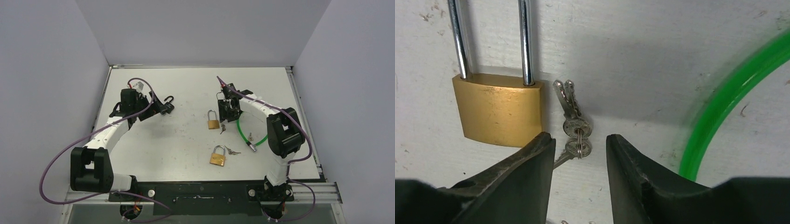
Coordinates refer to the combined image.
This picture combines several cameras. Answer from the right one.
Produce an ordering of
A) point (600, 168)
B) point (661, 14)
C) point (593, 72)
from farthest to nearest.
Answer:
point (600, 168) > point (593, 72) > point (661, 14)

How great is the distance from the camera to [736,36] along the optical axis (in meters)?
0.133

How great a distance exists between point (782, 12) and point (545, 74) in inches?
5.14

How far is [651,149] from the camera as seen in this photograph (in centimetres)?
18.0

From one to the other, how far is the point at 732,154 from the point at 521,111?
0.144 metres

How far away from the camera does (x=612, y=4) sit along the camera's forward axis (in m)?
0.131

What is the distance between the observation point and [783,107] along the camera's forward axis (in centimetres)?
15.3

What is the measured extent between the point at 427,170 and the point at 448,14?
0.146 m

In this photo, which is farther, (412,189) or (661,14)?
(661,14)

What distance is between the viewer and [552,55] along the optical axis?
149 mm

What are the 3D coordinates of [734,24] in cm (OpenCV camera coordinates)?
(7.4, -4.6, 13.1)

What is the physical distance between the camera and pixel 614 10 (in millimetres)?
132

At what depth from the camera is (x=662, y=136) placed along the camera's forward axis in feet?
0.566

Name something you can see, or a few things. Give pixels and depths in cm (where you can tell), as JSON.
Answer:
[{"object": "ring", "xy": [579, 146]}, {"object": "brass padlock", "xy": [498, 107], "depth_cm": 15.3}]

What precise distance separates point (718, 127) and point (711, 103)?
15 millimetres

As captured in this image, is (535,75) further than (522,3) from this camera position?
Yes

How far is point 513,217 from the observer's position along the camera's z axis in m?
0.068

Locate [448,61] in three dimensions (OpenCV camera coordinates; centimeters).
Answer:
(-9.3, -3.3, 15.7)
